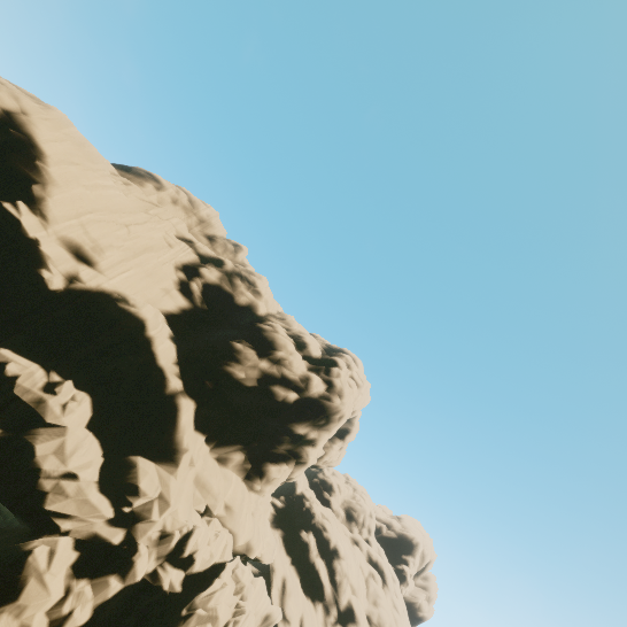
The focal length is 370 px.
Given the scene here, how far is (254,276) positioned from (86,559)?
26281 mm

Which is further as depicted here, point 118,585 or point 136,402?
point 136,402

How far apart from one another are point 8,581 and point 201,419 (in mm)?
11401

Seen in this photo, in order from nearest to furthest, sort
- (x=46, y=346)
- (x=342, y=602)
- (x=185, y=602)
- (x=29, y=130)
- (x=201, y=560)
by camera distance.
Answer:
1. (x=185, y=602)
2. (x=201, y=560)
3. (x=46, y=346)
4. (x=29, y=130)
5. (x=342, y=602)

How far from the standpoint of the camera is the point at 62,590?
47.3 ft

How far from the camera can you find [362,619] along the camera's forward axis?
37509 mm

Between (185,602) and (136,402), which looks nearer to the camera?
(185,602)

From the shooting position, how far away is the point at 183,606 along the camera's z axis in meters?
16.3

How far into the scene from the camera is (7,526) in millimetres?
16925

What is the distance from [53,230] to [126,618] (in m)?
20.3

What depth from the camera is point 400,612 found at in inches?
1662

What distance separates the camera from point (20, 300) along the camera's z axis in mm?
20516

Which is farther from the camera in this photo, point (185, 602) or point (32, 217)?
point (32, 217)

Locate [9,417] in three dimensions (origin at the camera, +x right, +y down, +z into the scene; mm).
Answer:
(-13772, 4750, 17279)

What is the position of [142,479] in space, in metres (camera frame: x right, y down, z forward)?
(-8.35, 8.17, 18.29)

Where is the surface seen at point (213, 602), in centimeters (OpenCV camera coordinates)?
(-459, 1324, 1682)

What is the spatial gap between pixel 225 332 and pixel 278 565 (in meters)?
24.9

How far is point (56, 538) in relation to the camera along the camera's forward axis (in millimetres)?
14917

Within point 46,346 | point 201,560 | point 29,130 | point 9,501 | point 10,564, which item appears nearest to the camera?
point 10,564

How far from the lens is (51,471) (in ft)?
53.4

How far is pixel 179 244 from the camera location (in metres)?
33.3

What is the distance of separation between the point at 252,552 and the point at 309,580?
2154 cm

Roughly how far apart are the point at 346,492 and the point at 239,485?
37.9 metres
